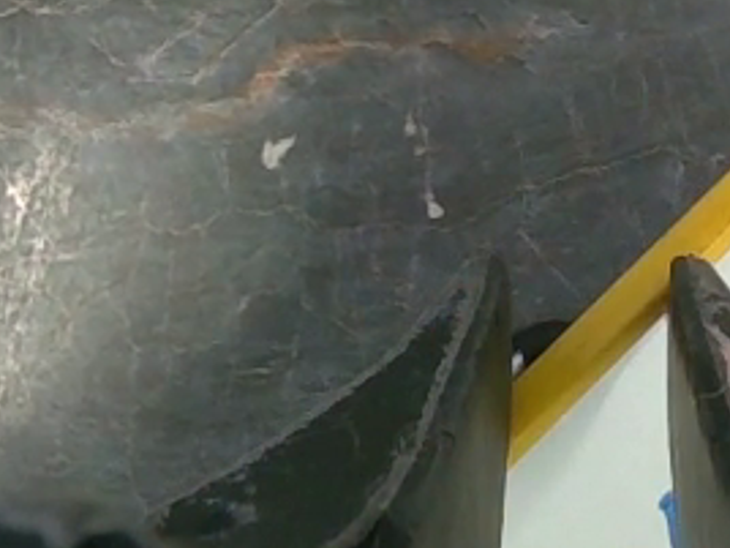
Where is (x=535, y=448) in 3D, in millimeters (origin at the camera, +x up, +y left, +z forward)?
(-22, -22, 151)

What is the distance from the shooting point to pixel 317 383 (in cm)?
35.0

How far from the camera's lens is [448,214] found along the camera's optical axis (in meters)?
0.347

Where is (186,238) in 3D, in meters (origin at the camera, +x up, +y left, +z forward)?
(0.011, 0.047, 0.339)

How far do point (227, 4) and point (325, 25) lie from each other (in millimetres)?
27

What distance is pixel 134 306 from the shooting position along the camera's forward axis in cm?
34.0

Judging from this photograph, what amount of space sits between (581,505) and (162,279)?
0.193m

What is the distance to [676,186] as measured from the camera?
1.168 feet

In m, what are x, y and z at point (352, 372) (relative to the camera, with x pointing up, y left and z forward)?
(-0.027, 0.002, 0.351)

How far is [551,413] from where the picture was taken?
0.148m

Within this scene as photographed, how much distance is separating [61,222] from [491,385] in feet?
0.776

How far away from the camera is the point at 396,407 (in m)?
0.099

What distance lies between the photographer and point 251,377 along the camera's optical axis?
347 millimetres

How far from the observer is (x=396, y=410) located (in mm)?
97

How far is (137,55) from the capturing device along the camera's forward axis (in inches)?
12.98

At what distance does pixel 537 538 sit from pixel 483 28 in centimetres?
20.4

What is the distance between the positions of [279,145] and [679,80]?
122mm

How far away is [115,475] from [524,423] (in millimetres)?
220
